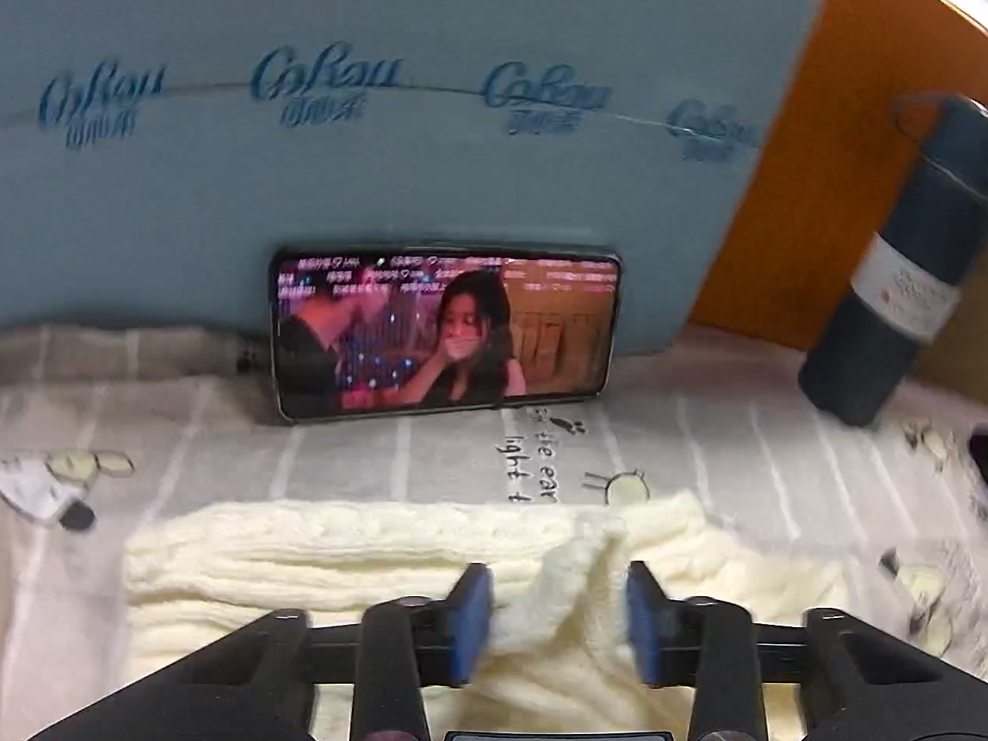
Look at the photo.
In reality, the phone near (372,330) is 0.070 m wide.
The image puts the phone near (372,330) at a depth of 0.226 m.
